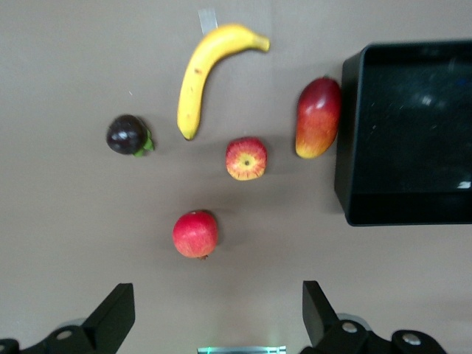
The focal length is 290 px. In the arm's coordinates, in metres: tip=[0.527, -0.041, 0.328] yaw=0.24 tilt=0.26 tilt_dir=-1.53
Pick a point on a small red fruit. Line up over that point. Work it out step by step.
Small red fruit: pixel (195, 230)
Where the gripper would land: (240, 160)
Error right in the image ~ -0.075 m
Error up in the image ~ -0.118 m
Image right, in the arm's axes = (cos(yaw), sin(yaw)) = (cos(0.24), sin(0.24)) = (0.971, 0.238)
Image up, in the arm's axes = (-sin(yaw), cos(yaw)) = (-0.238, 0.971)
Move = error right * image right + error up * image up = -0.075 * (0.971, 0.238) + (-0.118) * (-0.238, 0.971) = (-0.045, -0.132) m
New position = tip + move = (0.527, -0.041) + (-0.045, -0.132) = (0.482, -0.173) m
Distance to move = sqrt((-0.045)**2 + (-0.132)**2) = 0.139 m
Lined up to begin with (within 0.02 m)? 0.139 >= 0.02, so no
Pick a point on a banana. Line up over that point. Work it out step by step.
Banana: pixel (231, 38)
Where the gripper would land: (240, 160)
Error right in the image ~ -0.010 m
Error up in the image ~ 0.166 m
Image right, in the arm's axes = (cos(yaw), sin(yaw)) = (cos(0.24), sin(0.24)) = (0.971, 0.238)
Image up, in the arm's axes = (-sin(yaw), cos(yaw)) = (-0.238, 0.971)
Move = error right * image right + error up * image up = -0.010 * (0.971, 0.238) + 0.166 * (-0.238, 0.971) = (-0.049, 0.159) m
New position = tip + move = (0.527, -0.041) + (-0.049, 0.159) = (0.478, 0.118) m
Distance to move = sqrt((-0.049)**2 + 0.159**2) = 0.166 m
Lined up to begin with (within 0.02 m)? 0.166 >= 0.02, so no
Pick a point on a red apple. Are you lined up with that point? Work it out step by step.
Red apple: pixel (246, 153)
Where the gripper would land: (240, 160)
Error right in the image ~ 0.010 m
Error up in the image ~ 0.011 m
Image right, in the arm's axes = (cos(yaw), sin(yaw)) = (cos(0.24), sin(0.24)) = (0.971, 0.238)
Image up, in the arm's axes = (-sin(yaw), cos(yaw)) = (-0.238, 0.971)
Move = error right * image right + error up * image up = 0.010 * (0.971, 0.238) + 0.011 * (-0.238, 0.971) = (0.007, 0.013) m
New position = tip + move = (0.527, -0.041) + (0.007, 0.013) = (0.534, -0.028) m
Distance to move = sqrt(0.007**2 + 0.013**2) = 0.015 m
Lined up (within 0.02 m)? 0.015 < 0.02, so yes
